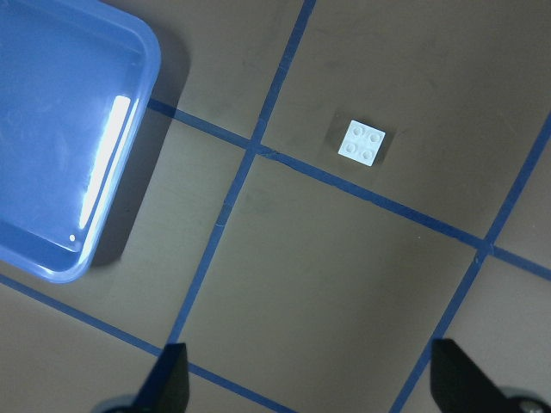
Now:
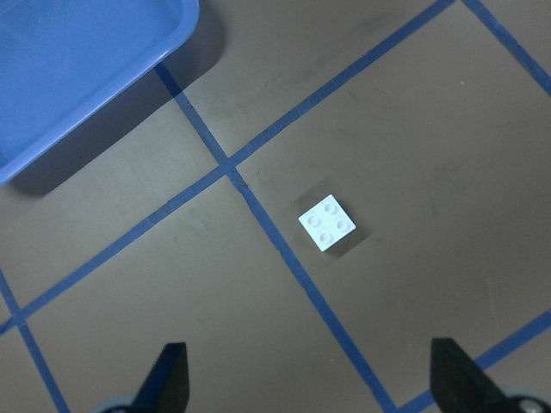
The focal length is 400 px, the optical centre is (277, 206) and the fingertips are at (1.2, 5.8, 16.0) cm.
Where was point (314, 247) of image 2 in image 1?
[360, 166]
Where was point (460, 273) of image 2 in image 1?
[477, 119]
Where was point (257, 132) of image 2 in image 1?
[260, 105]
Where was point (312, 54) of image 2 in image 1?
[265, 14]
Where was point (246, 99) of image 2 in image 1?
[234, 83]
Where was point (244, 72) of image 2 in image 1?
[219, 63]
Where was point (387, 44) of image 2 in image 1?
out of view
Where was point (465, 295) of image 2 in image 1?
[489, 133]
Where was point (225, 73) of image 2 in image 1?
[203, 73]
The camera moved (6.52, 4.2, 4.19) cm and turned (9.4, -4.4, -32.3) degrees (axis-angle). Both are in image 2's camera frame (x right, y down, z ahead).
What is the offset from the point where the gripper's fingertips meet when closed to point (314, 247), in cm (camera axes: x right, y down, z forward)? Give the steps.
Match in image 1: (360, 166)
Lens distortion: small
With the camera's turn undone = (360, 166) rotated by (-9.4, 4.4, 32.3) degrees = (382, 289)
Parallax in x = 382 - 314 = 68 px
Pixels from centre = 382 - 277 = 105 px
Depth = (focal length * move right - pixels from centre * move ahead) / parallax = (400 * 6.52 - 105 * 4.19) / 68 = (2608 - 439.95) / 68 = 2168.05 / 68 = 31.9 cm
Right of the camera = (x - centre x) * depth / focal length = (314 - 277) * 31.9 / 400 = 3.0 cm
Down from the camera = (y - centre y) * depth / focal length = (247 - 206) * 31.9 / 400 = 3.3 cm
From the fingertips = (right, down, depth) - fingertips = (3.0, 3.3, 31.9) - (1.2, 5.8, 16.0) = (1.8, -2.5, 15.9) cm
Would the fingertips close on that exact spot? no
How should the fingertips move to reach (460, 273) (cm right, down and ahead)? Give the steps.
Match in image 1: (477, 119)
Lens distortion: small
With the camera's turn undone = (477, 119) rotated by (-9.4, 4.4, 32.3) degrees = (514, 314)
Parallax in x = 514 - 460 = 54 px
Pixels from centre = 514 - 277 = 237 px
Depth = (focal length * move right - pixels from centre * move ahead) / parallax = (400 * 6.52 - 237 * 4.19) / 54 = (2608 - 993.03) / 54 = 1614.97 / 54 = 29.9 cm
Right of the camera = (x - centre x) * depth / focal length = (460 - 277) * 29.9 / 400 = 13.7 cm
Down from the camera = (y - centre y) * depth / focal length = (273 - 206) * 29.9 / 400 = 5.0 cm
From the fingertips = (right, down, depth) - fingertips = (13.7, 5.0, 29.9) - (1.2, 5.8, 16.0) = (12.5, -0.8, 13.9) cm
Would the fingertips close on that exact spot? no
